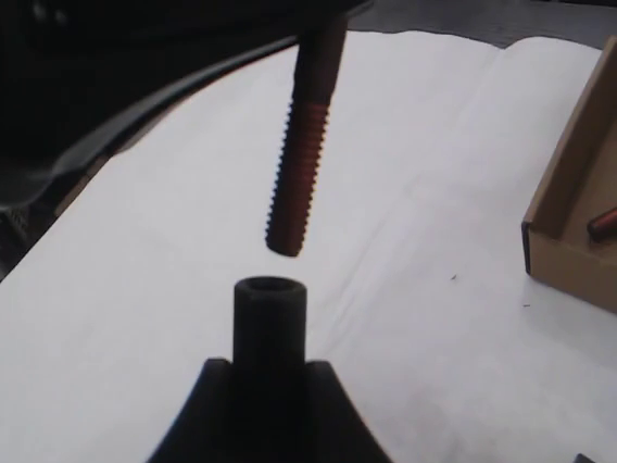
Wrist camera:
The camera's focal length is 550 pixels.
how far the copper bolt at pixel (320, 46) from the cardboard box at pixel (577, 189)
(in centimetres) 28.9 centimetres
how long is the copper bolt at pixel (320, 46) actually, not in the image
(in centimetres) 5.0 centimetres
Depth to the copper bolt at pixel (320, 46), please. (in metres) 0.114 metres
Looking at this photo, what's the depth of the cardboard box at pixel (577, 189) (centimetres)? 34.0 centimetres
